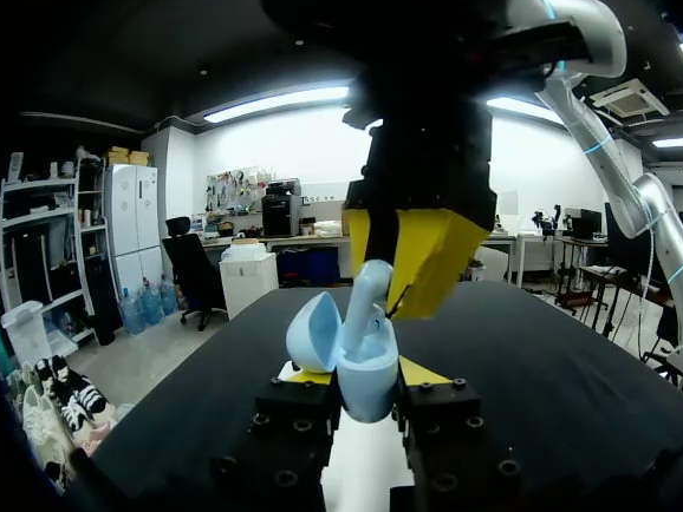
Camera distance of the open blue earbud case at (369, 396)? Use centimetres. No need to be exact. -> ~9 cm
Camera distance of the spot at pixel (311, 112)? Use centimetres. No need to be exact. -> ~298 cm
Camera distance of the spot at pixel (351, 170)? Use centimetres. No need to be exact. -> ~299 cm
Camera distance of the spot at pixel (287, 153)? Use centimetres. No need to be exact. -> ~308 cm
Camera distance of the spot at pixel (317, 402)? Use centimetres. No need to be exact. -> ~7 cm
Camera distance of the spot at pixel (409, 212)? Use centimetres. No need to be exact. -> ~7 cm
